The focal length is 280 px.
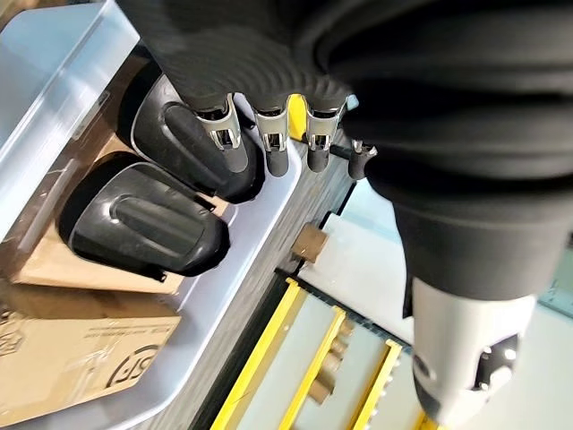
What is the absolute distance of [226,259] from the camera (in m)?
0.603

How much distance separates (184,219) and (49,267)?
18.7 cm

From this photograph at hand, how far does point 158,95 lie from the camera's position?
33.7cm

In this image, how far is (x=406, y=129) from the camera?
0.171 ft

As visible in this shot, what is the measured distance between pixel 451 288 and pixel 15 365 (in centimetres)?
43.5

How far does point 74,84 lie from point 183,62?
217 mm

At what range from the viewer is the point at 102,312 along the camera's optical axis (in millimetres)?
393

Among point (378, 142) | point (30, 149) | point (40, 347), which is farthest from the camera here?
point (40, 347)

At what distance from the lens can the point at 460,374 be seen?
6.7 centimetres

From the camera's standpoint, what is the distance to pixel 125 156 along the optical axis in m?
0.356

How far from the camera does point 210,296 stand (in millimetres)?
587

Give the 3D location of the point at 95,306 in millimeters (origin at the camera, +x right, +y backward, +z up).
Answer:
(-275, -392, -105)

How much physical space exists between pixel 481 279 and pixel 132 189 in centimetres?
42.0

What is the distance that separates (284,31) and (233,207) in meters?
0.555

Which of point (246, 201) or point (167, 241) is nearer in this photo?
point (167, 241)

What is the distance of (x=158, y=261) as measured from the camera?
477mm

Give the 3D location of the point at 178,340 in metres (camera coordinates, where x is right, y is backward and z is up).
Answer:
(-0.230, -0.567, -0.221)

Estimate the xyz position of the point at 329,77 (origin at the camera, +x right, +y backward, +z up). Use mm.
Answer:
(10, -73, 40)

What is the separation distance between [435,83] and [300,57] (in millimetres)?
34

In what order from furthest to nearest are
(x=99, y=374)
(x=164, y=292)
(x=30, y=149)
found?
(x=164, y=292), (x=99, y=374), (x=30, y=149)

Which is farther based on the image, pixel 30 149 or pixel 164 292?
pixel 164 292

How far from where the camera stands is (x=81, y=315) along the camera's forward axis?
1.172ft

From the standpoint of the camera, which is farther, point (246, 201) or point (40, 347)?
point (246, 201)
